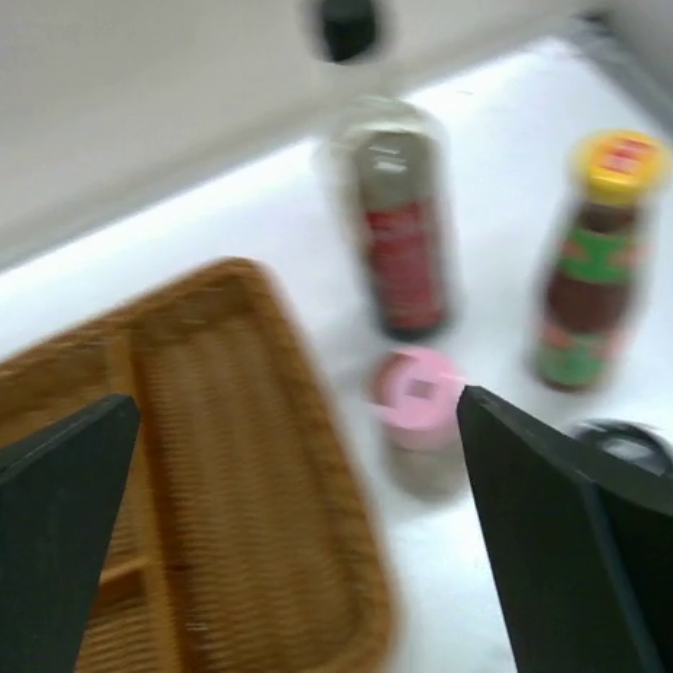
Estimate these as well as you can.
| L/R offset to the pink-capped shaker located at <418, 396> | 2 in to the right. |
